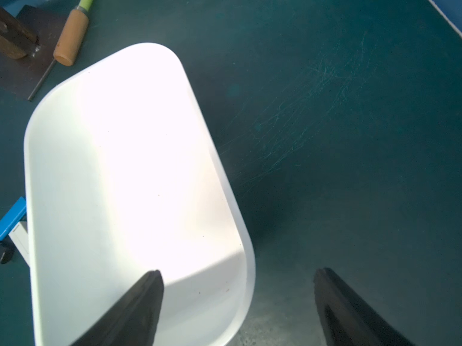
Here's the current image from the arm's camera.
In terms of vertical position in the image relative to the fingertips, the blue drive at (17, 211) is further up.
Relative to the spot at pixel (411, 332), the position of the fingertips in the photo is higher.
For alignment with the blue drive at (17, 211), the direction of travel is left.
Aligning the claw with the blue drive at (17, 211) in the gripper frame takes 26.8cm to the left and 6.3cm down.
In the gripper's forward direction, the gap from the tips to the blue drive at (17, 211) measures 13.8cm.
